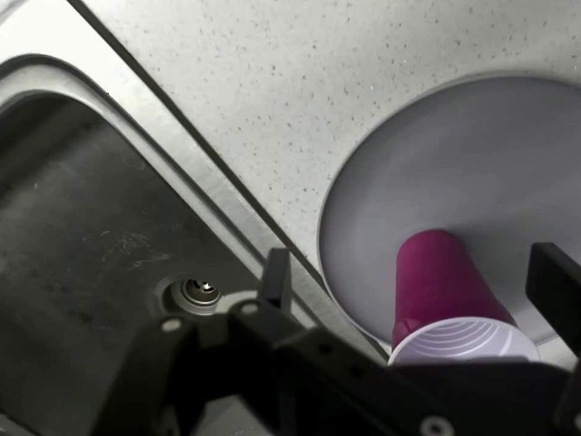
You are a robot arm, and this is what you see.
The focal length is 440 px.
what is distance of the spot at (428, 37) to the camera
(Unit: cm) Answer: 28.6cm
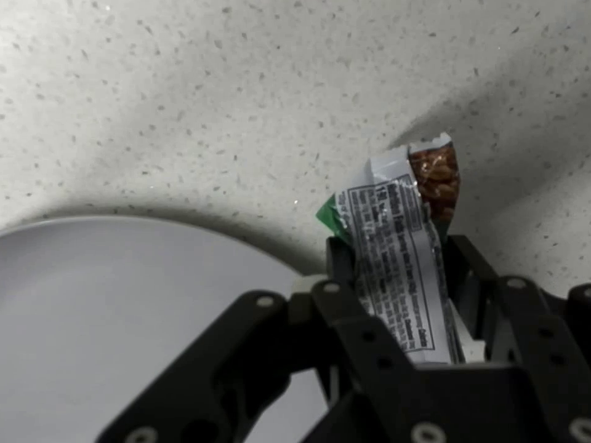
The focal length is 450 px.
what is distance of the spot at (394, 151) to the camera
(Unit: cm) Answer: 15.8cm
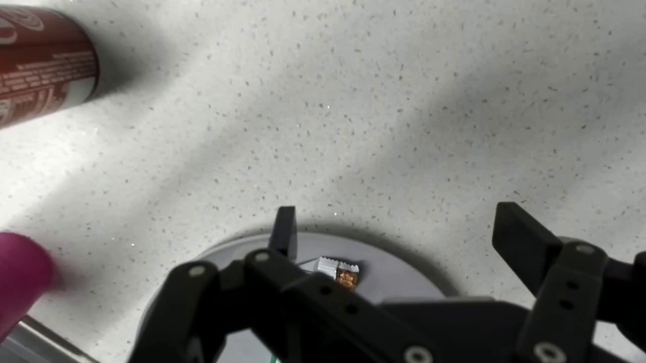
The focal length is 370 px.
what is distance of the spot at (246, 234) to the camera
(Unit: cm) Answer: 26.7cm
